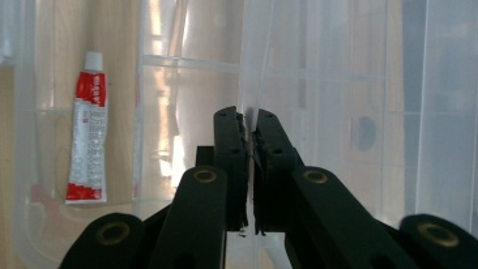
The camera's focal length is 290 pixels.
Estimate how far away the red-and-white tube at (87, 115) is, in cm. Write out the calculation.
Real size ≈ 13.1 cm
Endpoints: (86, 203), (88, 53)
Apparent size = √((88 - 86)² + (203 - 53)²) = 150 px
Depth = focal length · real size / apparent size = 290 · 13.1 / 150 = 25.3 cm
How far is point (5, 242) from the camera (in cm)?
23.4
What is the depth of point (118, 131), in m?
0.258
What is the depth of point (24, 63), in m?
0.228
